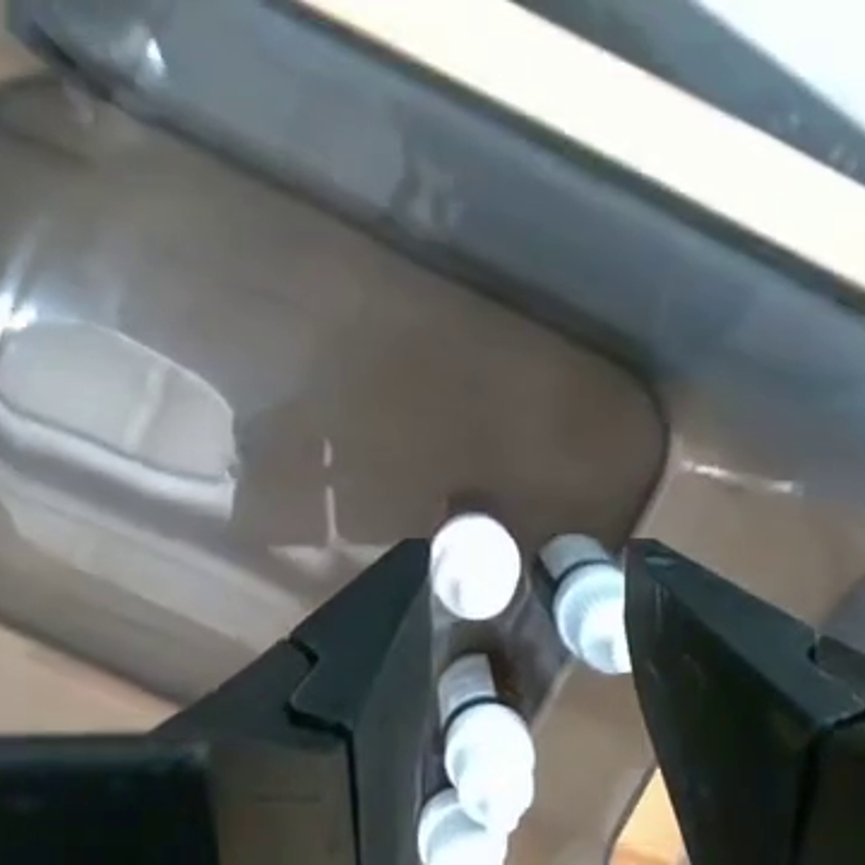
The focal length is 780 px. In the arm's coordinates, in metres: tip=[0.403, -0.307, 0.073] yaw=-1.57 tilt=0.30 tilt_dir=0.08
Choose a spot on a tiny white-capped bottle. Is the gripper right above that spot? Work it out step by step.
Tiny white-capped bottle: at (474, 561)
Where the gripper would land: (515, 500)
Offset right in the picture ≈ -0.009 m
Offset up in the picture ≈ -0.005 m
Picture right, in the arm's axes = (cos(yaw), sin(yaw)) = (cos(-1.57), sin(-1.57)) = (0.001, -1.000)
Picture up, in the arm's axes = (-sin(yaw), cos(yaw)) = (1.000, 0.001)
Move = offset right · picture right + offset up · picture up = -0.009 · (0.001, -1.000) + (-0.005) · (1.000, 0.001) = (-0.005, 0.009) m
Target = tip + move = (0.403, -0.307) + (-0.005, 0.009) = (0.398, -0.298) m
Length of the move = √((-0.005)² + 0.009²) = 0.010 m
Lined up (within 0.02 m)? 0.010 < 0.02, so yes
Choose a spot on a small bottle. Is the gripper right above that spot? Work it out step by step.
Small bottle: at (488, 743)
Where the gripper would land: (515, 500)
Offset right in the picture ≈ -0.006 m
Offset up in the picture ≈ -0.042 m
Picture right, in the arm's axes = (cos(yaw), sin(yaw)) = (cos(-1.57), sin(-1.57)) = (0.001, -1.000)
Picture up, in the arm's axes = (-sin(yaw), cos(yaw)) = (1.000, 0.001)
Move = offset right · picture right + offset up · picture up = -0.006 · (0.001, -1.000) + (-0.042) · (1.000, 0.001) = (-0.042, 0.006) m
Target = tip + move = (0.403, -0.307) + (-0.042, 0.006) = (0.361, -0.301) m
Length of the move = √((-0.042)² + 0.006²) = 0.042 m
Lined up (within 0.02 m)? 0.042 ≥ 0.02, so no
